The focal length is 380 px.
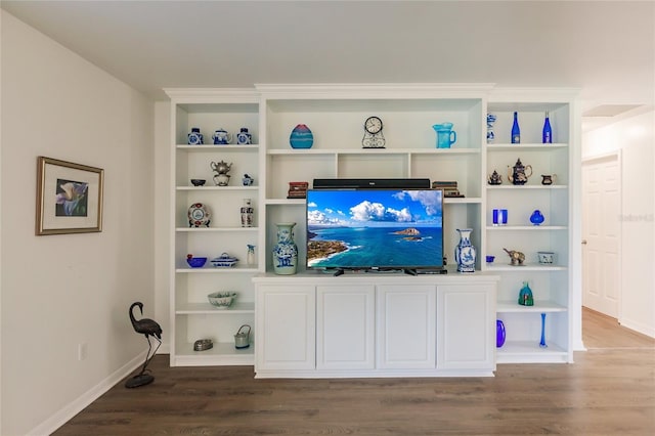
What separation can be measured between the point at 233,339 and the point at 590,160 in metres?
5.02

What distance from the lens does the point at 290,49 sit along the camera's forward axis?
8.11 feet

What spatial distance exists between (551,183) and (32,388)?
4128 millimetres

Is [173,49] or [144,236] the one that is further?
[144,236]

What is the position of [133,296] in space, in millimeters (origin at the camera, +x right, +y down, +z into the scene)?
(-1662, 671, 3232)

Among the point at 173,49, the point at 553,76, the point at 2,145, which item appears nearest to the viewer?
the point at 2,145

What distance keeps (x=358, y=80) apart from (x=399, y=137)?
777 mm

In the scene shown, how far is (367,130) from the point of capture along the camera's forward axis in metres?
3.37

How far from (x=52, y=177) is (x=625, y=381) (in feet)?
14.3

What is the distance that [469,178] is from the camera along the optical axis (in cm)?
350

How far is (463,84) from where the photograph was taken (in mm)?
3127

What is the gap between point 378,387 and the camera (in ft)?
9.46

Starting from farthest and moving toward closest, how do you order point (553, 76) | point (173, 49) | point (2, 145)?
point (553, 76) > point (173, 49) > point (2, 145)

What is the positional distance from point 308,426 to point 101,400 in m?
1.53

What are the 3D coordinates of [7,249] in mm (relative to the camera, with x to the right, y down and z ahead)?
(-1717, 168, 2025)

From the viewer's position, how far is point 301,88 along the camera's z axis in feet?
10.4

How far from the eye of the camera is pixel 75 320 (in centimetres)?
254

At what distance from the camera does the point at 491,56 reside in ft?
8.49

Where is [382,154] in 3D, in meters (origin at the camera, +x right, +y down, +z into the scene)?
(0.49, -0.57, 3.37)

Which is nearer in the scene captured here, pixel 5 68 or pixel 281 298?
pixel 5 68

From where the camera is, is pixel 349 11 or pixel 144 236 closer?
pixel 349 11

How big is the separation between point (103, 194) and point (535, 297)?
3875mm

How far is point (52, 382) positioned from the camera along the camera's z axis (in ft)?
7.68
